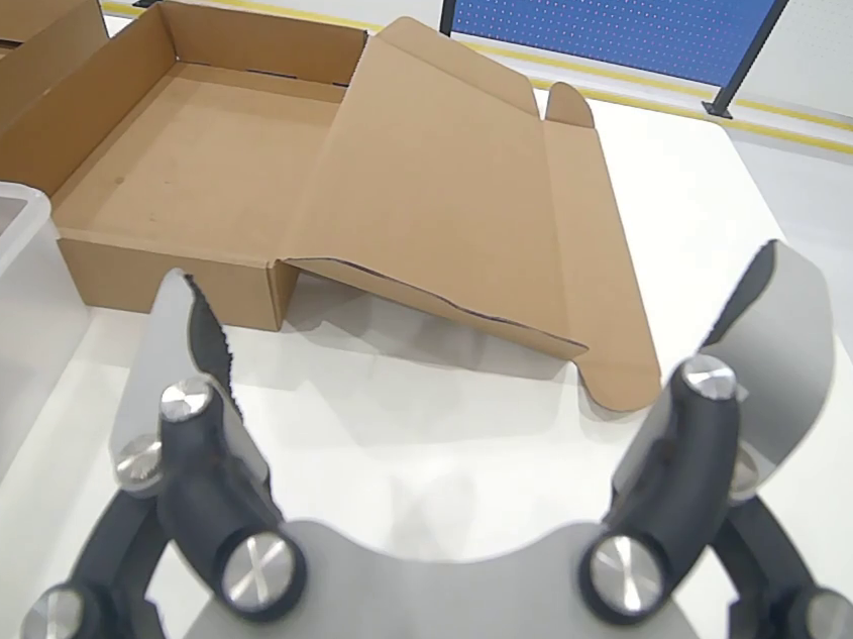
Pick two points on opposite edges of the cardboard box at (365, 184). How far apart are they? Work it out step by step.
Real size: about 48.0 cm
Endpoints: (22, 115), (623, 236)
Size in pixels = sqrt((623 - 22)^2 + (236 - 115)^2) = 613 px
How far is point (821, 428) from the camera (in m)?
0.326
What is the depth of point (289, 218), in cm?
38.2
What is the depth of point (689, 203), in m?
0.483
